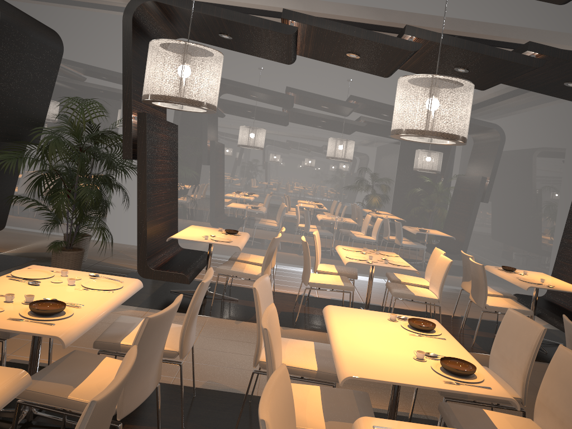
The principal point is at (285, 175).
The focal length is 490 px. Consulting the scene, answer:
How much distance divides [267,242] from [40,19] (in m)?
5.16

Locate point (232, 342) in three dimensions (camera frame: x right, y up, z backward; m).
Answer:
(-0.47, -1.48, -4.38)

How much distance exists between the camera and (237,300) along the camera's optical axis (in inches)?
226

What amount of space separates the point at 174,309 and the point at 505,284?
276 inches

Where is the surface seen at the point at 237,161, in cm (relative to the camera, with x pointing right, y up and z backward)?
(-79, 23, -799)

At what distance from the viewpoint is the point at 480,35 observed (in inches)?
285

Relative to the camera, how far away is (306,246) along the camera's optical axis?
516cm

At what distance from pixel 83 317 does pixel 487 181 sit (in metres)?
7.00

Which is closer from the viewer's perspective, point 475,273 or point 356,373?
point 356,373

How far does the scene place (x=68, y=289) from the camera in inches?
113

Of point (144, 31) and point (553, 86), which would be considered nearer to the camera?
point (144, 31)

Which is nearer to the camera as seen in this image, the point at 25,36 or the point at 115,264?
the point at 25,36

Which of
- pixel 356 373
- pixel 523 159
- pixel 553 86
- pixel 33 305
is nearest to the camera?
pixel 356 373

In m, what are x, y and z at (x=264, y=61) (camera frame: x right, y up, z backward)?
(-0.35, 1.85, -7.97)

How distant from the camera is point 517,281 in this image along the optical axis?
17.7 ft

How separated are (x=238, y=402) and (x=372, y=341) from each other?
1182mm

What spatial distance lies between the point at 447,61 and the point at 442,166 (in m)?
2.79

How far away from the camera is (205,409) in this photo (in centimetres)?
314

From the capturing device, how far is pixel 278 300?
236 inches

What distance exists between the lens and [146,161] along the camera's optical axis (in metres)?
5.01

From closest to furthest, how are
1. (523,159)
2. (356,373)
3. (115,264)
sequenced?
(356,373) < (115,264) < (523,159)

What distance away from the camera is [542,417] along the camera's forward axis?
2495 mm

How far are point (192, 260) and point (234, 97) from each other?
317 cm
